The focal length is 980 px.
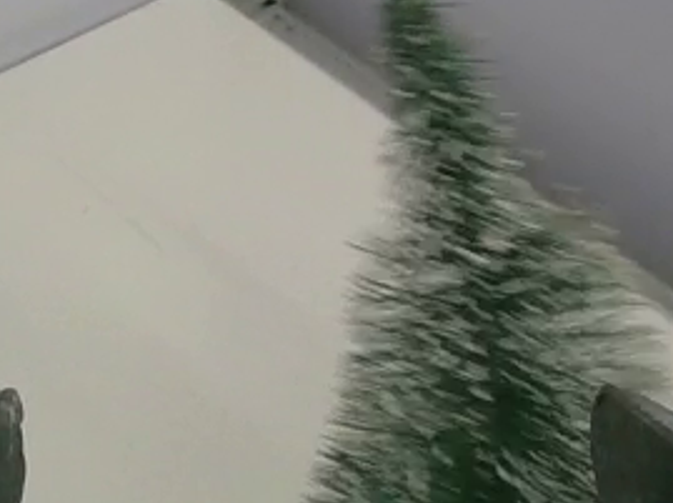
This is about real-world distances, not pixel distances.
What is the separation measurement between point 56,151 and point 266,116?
0.513 feet

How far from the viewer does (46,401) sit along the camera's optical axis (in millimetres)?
541

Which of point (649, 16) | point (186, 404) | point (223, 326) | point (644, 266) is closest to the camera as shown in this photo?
point (186, 404)

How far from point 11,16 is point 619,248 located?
49.2 cm

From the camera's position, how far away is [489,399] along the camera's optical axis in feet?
0.58

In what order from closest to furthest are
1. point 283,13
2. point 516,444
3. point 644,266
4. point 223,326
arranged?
1. point 516,444
2. point 223,326
3. point 644,266
4. point 283,13

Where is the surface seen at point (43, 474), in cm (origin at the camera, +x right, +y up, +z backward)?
(-15.6, -11.9, -51.3)

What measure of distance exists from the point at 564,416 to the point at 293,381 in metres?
0.41

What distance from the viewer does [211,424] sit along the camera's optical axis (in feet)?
1.81

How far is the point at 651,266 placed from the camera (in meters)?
0.77

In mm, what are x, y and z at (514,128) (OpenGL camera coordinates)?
(142, 98, -794)

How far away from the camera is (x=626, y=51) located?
697 mm

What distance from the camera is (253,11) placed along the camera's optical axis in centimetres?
84.5

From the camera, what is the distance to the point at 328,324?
0.62 m

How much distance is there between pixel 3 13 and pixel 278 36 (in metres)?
0.23

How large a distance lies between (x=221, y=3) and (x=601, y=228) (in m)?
0.36

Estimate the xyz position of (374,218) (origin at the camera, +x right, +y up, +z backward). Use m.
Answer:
(0.026, 0.022, -0.688)

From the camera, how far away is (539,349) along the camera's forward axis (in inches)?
6.88

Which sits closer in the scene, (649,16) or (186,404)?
(186,404)

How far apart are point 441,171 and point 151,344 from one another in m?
0.43

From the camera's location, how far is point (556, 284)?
0.566 ft

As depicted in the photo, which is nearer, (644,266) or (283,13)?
(644,266)

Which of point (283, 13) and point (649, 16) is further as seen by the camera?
point (283, 13)
